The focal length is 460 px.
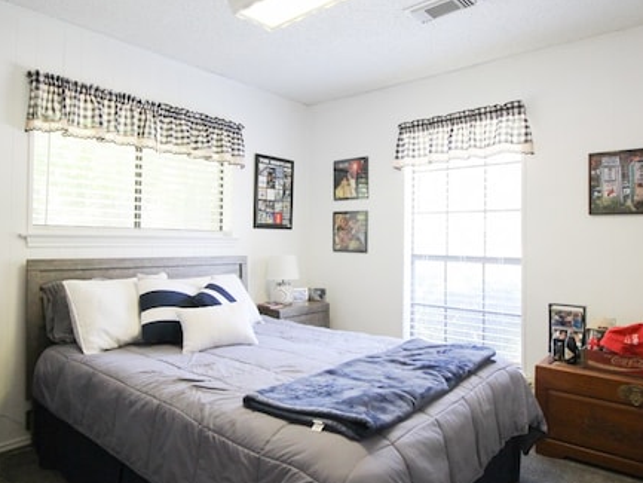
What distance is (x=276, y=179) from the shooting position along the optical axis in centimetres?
433

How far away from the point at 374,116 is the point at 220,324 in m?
2.52

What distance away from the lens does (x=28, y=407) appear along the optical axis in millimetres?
2664

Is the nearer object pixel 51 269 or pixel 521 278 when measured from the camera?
pixel 51 269

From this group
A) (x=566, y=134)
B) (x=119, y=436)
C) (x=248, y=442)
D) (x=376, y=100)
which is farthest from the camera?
(x=376, y=100)

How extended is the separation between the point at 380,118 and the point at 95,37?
2.39 metres

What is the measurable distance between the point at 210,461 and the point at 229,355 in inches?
34.7

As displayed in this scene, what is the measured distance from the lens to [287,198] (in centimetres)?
443

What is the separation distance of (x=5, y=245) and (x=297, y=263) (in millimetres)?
2494

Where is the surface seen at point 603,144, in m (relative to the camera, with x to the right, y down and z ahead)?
(1.83, -0.63, 3.19)

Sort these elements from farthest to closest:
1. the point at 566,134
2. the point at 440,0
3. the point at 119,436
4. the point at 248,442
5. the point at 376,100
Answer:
the point at 376,100
the point at 566,134
the point at 440,0
the point at 119,436
the point at 248,442

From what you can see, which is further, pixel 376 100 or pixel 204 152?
pixel 376 100

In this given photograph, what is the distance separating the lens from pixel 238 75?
149 inches

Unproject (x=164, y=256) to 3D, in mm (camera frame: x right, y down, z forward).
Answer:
(-1189, 112, 3363)

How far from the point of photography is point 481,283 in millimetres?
3792

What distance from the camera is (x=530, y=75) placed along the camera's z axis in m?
3.44

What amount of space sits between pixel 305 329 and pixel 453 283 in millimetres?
1444

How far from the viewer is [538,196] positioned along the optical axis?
343cm

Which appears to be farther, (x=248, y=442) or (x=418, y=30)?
(x=418, y=30)

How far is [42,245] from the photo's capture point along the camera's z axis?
8.88 ft

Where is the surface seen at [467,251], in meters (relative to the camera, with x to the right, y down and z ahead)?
(1.17, 0.08, 3.86)

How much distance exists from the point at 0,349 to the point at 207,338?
1.24m

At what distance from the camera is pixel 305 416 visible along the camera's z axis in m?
1.53
